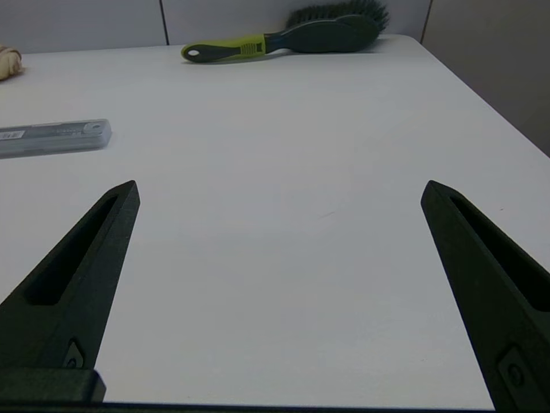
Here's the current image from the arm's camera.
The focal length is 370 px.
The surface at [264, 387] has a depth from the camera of 188 millimetres.
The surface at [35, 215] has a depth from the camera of 278 millimetres.
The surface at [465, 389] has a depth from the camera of 195 millimetres.
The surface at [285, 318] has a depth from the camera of 220 millimetres.
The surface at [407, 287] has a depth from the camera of 241 millimetres.
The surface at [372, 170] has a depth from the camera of 336 millimetres.
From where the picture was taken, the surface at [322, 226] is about 280 millimetres away.
